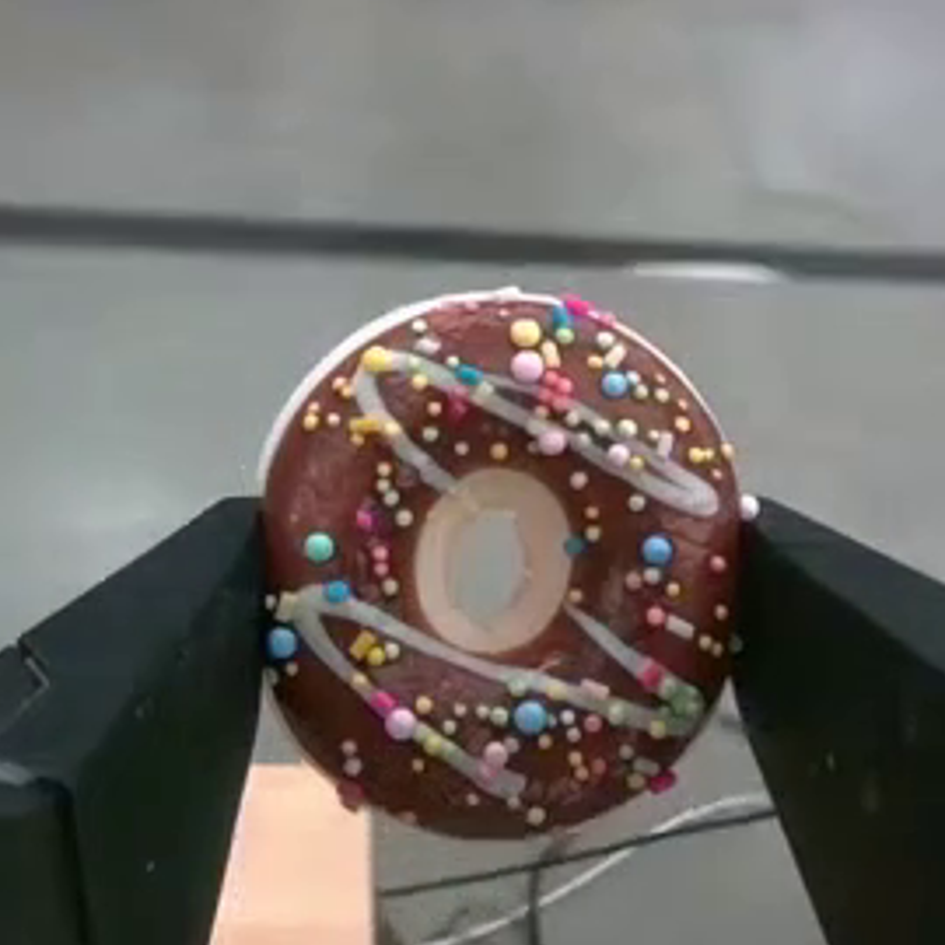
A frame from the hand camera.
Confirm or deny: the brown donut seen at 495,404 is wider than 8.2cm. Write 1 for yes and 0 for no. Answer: 0
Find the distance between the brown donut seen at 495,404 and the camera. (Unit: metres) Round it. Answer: 0.10
